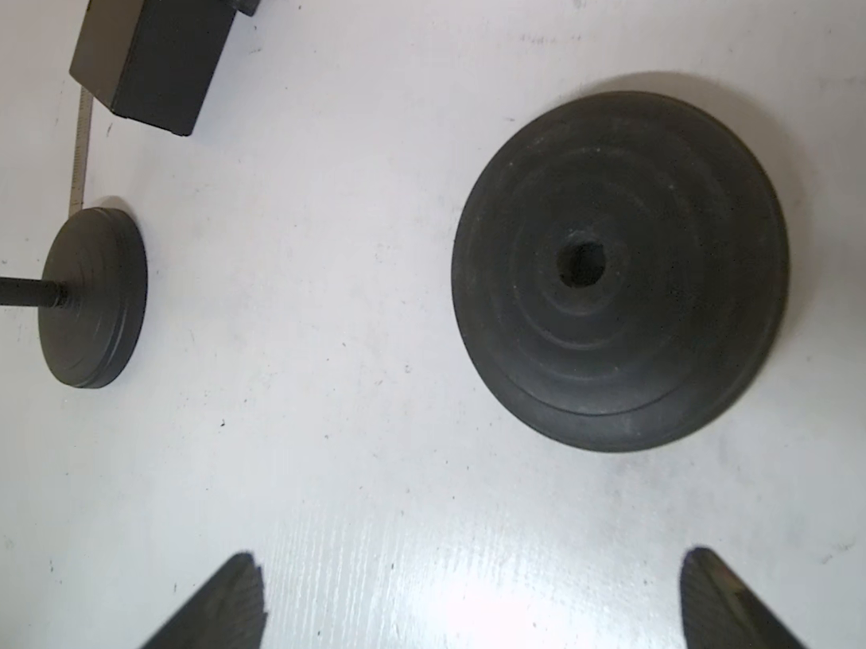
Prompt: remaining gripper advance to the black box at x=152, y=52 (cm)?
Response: Roughly 25.2 centimeters

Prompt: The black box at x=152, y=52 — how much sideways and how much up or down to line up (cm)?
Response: Left: 17.4 centimeters, then up: 6.1 centimeters

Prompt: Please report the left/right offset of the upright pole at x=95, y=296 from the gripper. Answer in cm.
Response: Left: 23.7 centimeters

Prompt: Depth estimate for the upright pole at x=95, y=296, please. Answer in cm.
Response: Roughly 34.0 centimeters

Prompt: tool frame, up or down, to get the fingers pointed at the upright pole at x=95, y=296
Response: Down

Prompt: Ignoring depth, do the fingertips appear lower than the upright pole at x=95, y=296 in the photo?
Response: Yes

